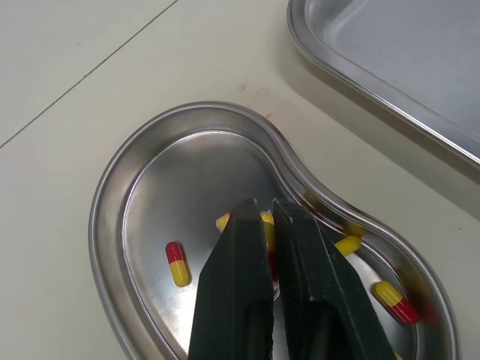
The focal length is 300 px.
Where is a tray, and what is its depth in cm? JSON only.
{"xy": [202, 157], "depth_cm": 17.3}
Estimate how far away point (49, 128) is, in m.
0.210
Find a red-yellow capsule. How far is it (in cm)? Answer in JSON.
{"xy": [174, 251], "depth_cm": 15.4}
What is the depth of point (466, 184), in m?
0.147
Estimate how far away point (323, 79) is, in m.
0.180
